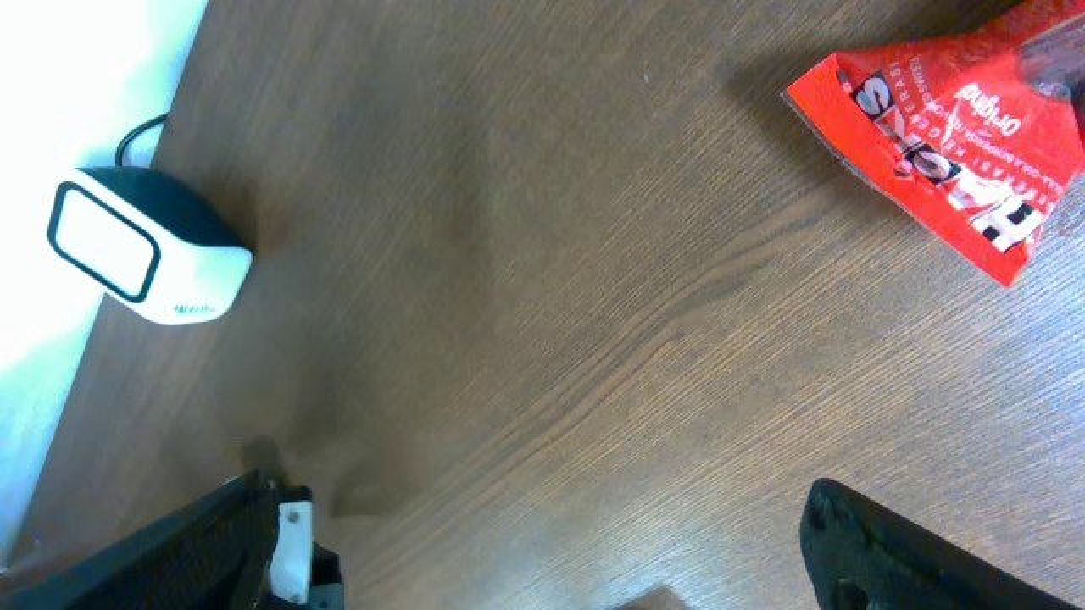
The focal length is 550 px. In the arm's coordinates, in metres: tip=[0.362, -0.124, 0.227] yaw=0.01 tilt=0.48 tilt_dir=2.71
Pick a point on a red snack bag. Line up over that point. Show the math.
Red snack bag: at (940, 110)
Spot straight below the gripper: (721, 280)
Gap right in the picture ≈ 0.080 m
Gap up in the picture ≈ 0.080 m
Picture right, in the arm's axes = (cos(yaw), sin(yaw)) = (cos(0.01), sin(0.01)) = (1.000, 0.010)
Picture up, in the arm's axes = (-sin(yaw), cos(yaw)) = (-0.010, 1.000)
Move = gap right * picture right + gap up * picture up = 0.080 * (1.000, 0.010) + 0.080 * (-0.010, 1.000) = (0.079, 0.081) m
Target = tip + move = (0.362, -0.124) + (0.079, 0.081) = (0.441, -0.043) m
Distance to move = sqrt(0.079^2 + 0.081^2) = 0.113 m
Lined up before moving (within 0.02 m)? 0.113 >= 0.02, so no
